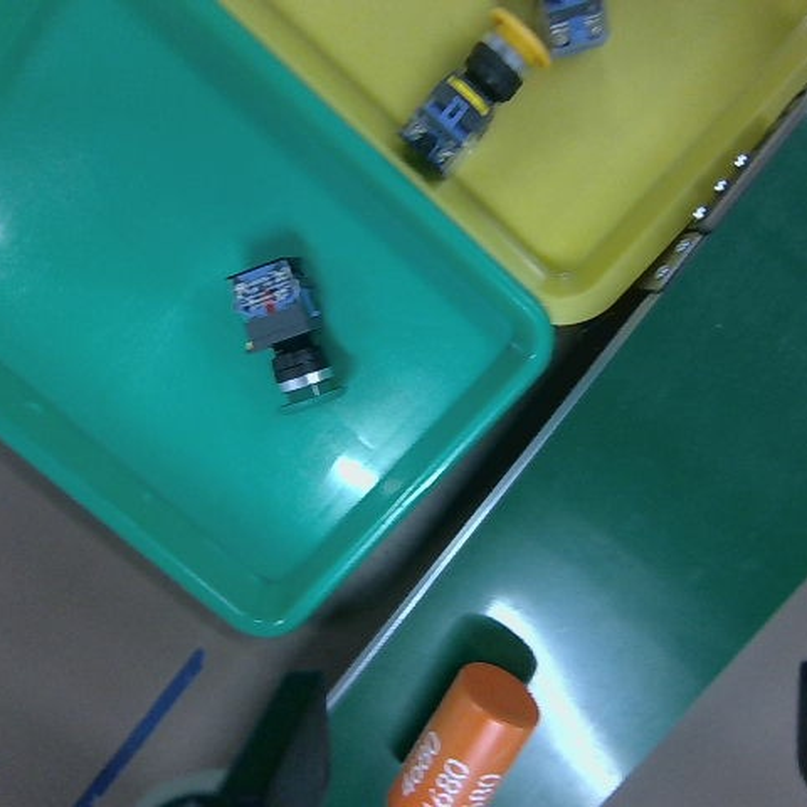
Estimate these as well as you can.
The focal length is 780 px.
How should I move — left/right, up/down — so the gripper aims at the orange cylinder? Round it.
0.03m to the left; 0.14m down.
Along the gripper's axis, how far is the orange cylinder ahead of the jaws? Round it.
About 0.21m.
